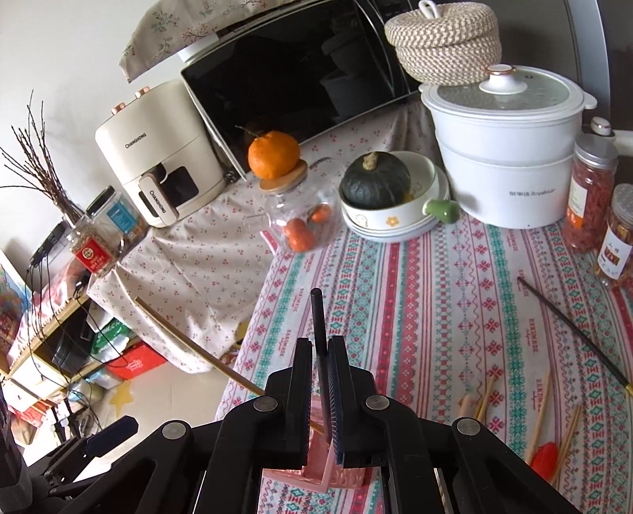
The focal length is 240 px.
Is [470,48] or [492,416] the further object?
[470,48]

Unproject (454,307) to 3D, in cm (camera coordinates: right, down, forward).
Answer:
(16.5, 5.0, 32.1)

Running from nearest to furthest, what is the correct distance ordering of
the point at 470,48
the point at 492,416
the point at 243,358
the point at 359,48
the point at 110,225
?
the point at 492,416 < the point at 470,48 < the point at 243,358 < the point at 359,48 < the point at 110,225

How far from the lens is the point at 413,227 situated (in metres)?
0.385

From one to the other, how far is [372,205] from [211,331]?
0.511 meters

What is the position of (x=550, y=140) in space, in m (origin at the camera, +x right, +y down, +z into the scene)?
(0.257, -0.138, 0.220)

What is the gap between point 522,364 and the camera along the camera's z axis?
237 mm

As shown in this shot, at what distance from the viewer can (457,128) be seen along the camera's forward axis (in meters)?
0.288

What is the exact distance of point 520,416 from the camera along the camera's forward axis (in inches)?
8.04

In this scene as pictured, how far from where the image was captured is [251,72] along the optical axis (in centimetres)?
41.8

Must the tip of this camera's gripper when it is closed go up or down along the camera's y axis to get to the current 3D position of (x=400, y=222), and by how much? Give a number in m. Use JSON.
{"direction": "up", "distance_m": 0.096}

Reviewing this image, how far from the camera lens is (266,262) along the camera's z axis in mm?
730

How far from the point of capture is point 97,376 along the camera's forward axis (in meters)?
0.849

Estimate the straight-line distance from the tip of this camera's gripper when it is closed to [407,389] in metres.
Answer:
0.204

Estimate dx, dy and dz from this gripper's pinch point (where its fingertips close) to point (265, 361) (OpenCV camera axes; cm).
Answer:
(-7.3, 9.5, 25.3)

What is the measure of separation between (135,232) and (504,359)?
0.763 m

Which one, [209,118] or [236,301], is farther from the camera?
[236,301]

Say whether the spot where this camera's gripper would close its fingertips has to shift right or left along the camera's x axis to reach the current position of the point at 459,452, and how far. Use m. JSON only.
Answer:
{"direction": "right", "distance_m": 0.033}

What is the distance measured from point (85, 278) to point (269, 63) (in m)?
0.759

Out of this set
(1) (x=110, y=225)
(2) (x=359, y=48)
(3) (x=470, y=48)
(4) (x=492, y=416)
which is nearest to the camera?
(4) (x=492, y=416)

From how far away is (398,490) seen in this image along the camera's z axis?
1.70 inches

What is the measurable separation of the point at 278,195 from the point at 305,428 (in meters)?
0.409

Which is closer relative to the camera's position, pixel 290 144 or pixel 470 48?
pixel 470 48

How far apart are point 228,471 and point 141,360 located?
107.9 centimetres

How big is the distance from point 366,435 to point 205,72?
538mm

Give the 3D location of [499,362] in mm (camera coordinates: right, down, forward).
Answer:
(193, 103, 253)

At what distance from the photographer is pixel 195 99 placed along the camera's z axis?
1.371 feet
